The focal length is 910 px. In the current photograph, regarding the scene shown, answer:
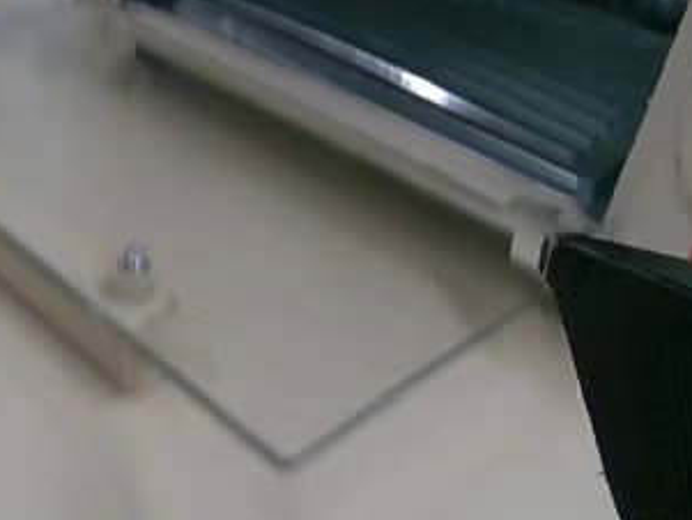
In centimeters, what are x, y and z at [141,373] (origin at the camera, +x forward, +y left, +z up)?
(25.0, 5.7, -3.2)

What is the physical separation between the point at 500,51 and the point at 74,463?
0.273m

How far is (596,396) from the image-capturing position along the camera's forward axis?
97 millimetres

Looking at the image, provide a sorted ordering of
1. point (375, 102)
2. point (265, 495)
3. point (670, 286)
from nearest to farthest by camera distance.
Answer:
1. point (670, 286)
2. point (265, 495)
3. point (375, 102)

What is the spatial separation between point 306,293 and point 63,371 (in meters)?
0.085

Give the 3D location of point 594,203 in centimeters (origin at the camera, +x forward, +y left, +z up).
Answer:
(30.8, -7.9, 1.9)

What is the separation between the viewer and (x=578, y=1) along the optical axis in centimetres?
48.0

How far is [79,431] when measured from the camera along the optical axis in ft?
0.752

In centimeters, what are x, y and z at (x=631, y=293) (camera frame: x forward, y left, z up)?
(9.1, -2.6, -0.3)

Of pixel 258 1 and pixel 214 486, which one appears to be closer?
pixel 214 486

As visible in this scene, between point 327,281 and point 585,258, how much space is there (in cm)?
20.6

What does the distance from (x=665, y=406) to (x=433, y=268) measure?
9.33 inches

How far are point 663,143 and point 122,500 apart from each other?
187 millimetres

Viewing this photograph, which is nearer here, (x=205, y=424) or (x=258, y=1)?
(x=205, y=424)

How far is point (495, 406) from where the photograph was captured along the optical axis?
0.264m

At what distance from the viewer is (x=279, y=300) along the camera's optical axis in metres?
0.290

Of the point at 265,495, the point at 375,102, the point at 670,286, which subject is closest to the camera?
the point at 670,286

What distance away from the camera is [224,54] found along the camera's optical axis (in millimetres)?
361

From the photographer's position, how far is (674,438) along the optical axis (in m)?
0.083

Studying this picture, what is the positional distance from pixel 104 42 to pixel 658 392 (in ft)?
1.352

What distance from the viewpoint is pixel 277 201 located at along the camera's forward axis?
13.53 inches

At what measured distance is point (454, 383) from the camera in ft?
0.886
